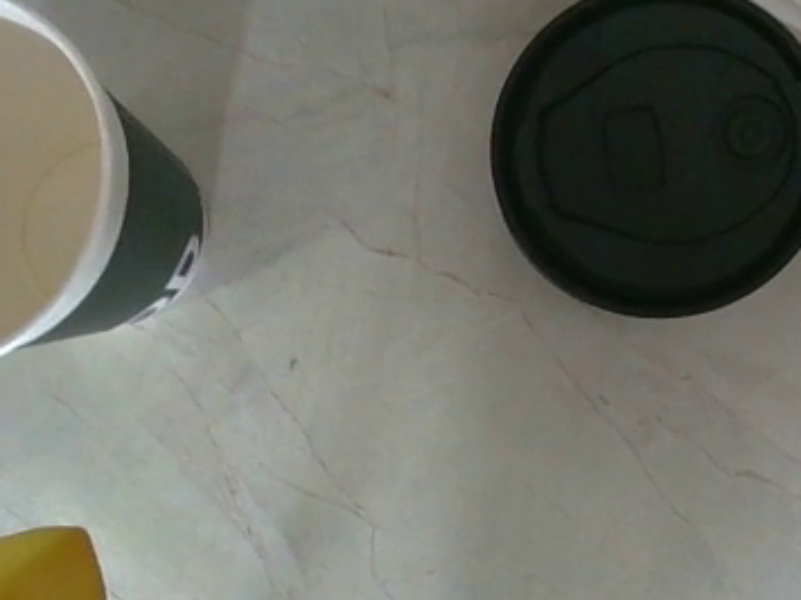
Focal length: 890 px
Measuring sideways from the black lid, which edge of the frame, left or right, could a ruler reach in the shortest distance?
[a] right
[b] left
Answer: a
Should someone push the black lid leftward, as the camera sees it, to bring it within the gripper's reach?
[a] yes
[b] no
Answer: a
